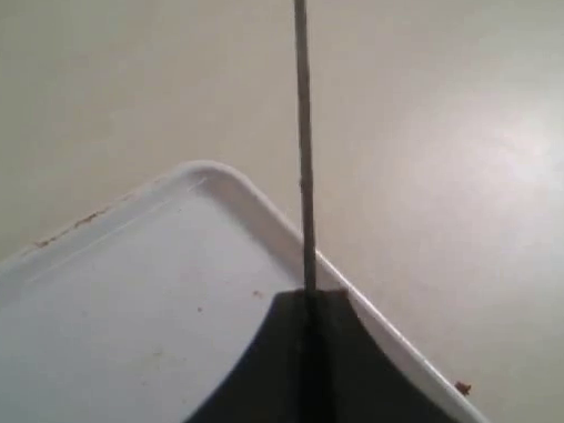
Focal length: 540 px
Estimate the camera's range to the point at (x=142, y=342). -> 26.7 cm
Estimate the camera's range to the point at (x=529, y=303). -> 34.6 cm
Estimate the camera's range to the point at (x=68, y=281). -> 27.4 cm
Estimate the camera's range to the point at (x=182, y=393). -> 25.9 cm
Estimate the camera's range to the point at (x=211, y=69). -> 39.0 cm
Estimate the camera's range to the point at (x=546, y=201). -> 40.5 cm
